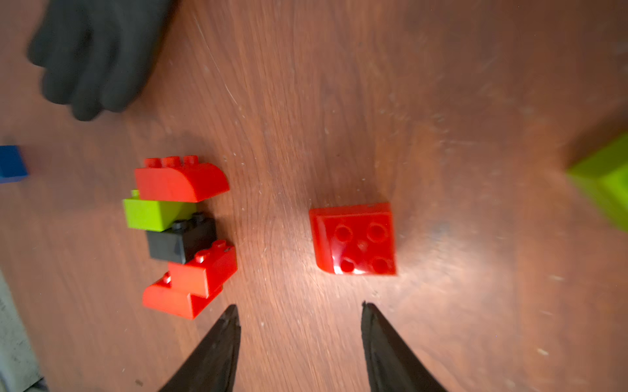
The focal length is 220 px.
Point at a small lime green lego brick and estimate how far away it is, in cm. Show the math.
Location: (151, 215)
Edges: (153, 231), (160, 201)
Size in the image = √((160 - 153)² + (231 - 201)²) = 31 px
Real size ≈ 2.0 cm
Depth = focal length · real size / size in the image = 220 · 2.0 / 31 = 14.2 cm
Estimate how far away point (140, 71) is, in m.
0.14
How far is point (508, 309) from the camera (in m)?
0.12
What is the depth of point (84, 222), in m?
0.21
